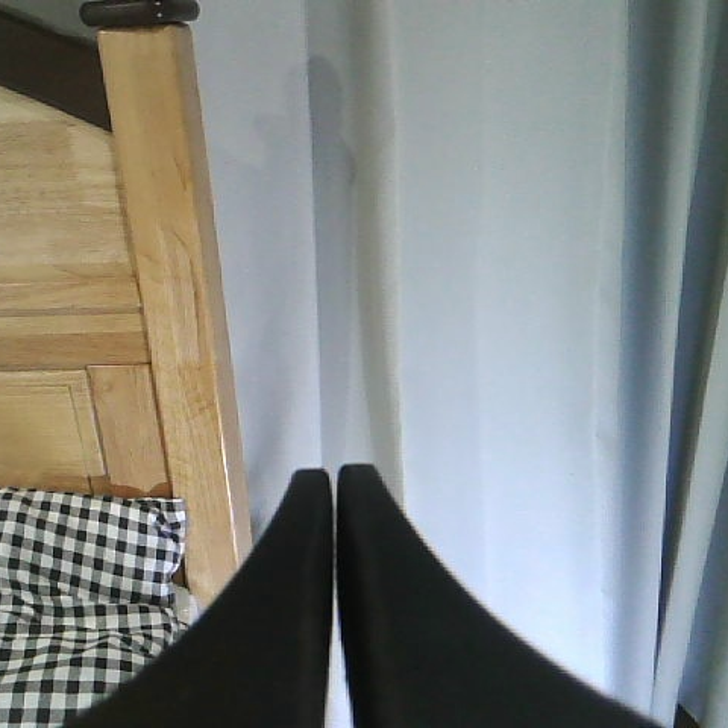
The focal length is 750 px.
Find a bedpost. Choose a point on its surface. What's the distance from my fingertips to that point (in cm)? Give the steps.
Where the fingertips would meet: at (332, 520), depth ≈ 12.0 cm
Bedpost: at (149, 61), depth ≈ 59.6 cm
Ahead = object depth − fingertip depth = 59.6 − 12.0 = 47.6 cm
Right of the fingertips ≈ -14.3 cm
Down from the fingertips ≈ -24.3 cm
Distance = √(ahead² + right² + down²) = √(47.6² + (-14.3)² + (-24.3)²) = 55.3 cm
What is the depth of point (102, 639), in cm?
65.7
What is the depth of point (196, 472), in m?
0.740
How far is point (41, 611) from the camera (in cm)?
69.3
